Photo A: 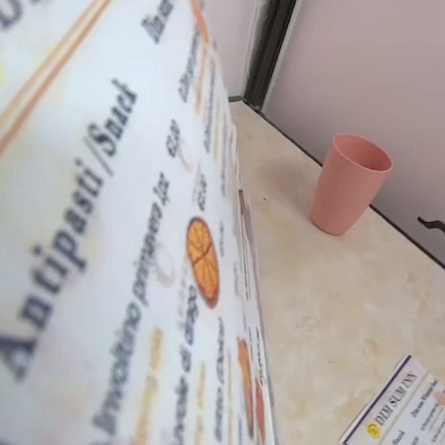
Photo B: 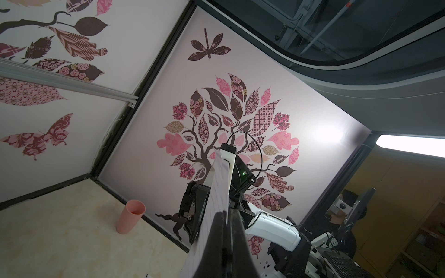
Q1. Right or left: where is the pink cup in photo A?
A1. right

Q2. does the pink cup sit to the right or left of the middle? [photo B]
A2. left

